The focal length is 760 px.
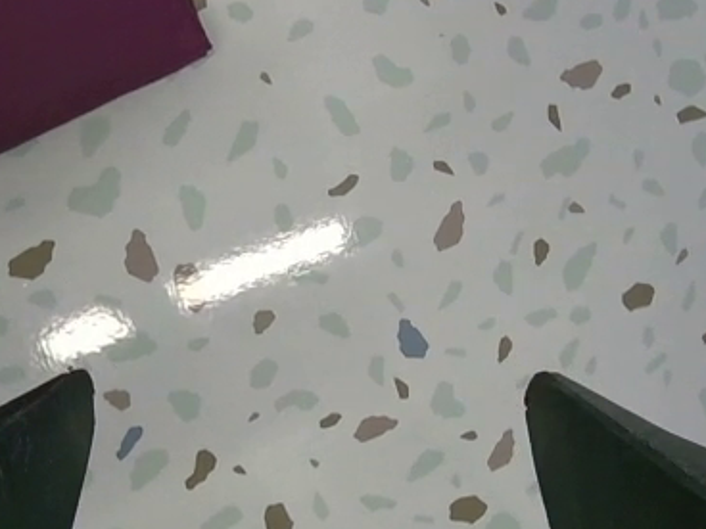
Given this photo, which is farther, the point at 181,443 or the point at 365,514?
the point at 365,514

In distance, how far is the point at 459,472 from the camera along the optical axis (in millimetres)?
367

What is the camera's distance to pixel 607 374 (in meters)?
0.386

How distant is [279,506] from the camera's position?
33.4 cm

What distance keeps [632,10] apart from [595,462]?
0.931ft

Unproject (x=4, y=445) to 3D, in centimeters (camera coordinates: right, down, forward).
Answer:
(-5.0, 2.6, 10.4)

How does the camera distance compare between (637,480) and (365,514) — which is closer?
(637,480)

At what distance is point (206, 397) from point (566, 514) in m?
0.209

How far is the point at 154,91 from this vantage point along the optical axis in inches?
10.99

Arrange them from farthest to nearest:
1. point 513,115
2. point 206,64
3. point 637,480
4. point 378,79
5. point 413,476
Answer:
1. point 413,476
2. point 513,115
3. point 378,79
4. point 206,64
5. point 637,480

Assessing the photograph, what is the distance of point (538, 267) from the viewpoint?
0.356 meters

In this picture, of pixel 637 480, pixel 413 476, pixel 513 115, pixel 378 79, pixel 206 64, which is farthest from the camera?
pixel 413 476

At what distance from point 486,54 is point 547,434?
222mm

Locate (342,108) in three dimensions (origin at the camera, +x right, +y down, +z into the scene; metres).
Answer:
(-0.005, -0.062, 0.306)

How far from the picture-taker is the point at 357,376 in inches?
13.19

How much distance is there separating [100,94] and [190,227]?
59 millimetres

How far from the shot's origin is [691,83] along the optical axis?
1.195ft

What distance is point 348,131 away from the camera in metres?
0.309

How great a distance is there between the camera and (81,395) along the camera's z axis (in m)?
0.138

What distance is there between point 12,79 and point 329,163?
122 mm

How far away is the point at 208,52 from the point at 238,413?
5.77 inches

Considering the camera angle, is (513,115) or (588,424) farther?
(513,115)

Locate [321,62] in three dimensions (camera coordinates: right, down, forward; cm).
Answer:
(-1.3, -7.9, 29.9)
